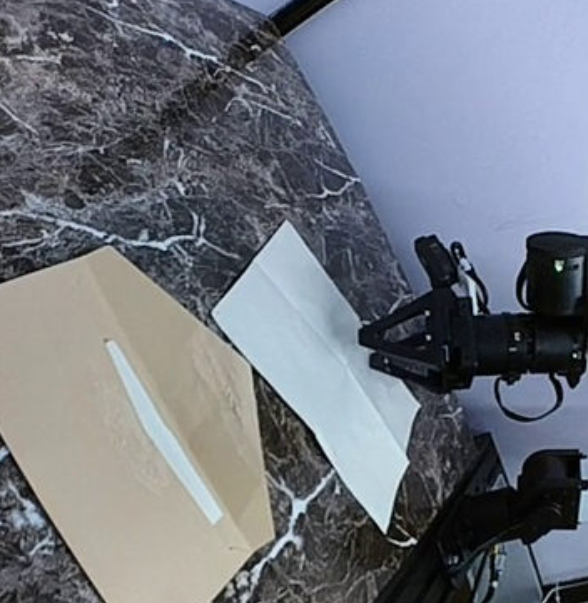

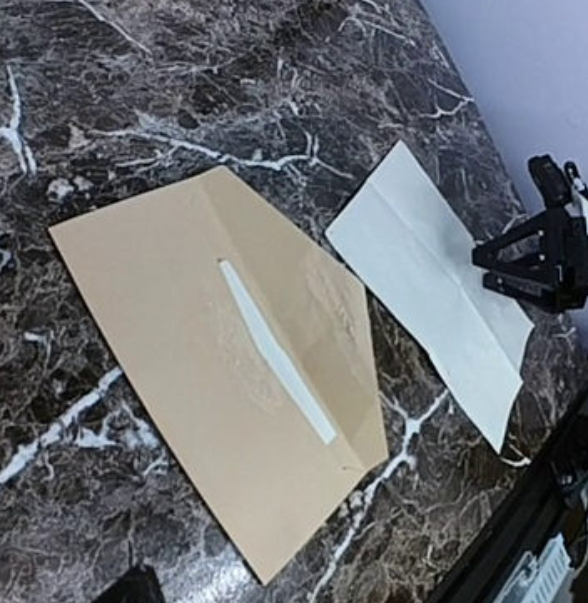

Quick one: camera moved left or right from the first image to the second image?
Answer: Left.
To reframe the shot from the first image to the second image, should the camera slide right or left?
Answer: Left.
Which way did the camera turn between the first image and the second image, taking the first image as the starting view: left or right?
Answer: Left.
